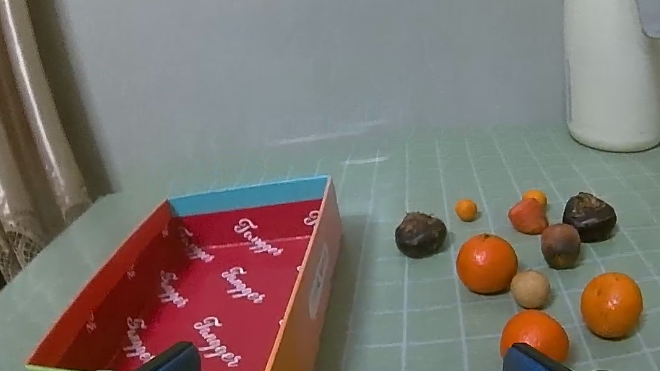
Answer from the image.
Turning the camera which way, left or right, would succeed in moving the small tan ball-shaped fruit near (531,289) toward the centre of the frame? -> right
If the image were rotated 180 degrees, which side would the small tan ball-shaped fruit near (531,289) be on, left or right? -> left
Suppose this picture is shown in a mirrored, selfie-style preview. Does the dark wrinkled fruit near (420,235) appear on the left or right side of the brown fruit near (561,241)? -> right
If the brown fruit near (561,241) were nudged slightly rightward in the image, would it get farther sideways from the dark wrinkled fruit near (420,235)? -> yes
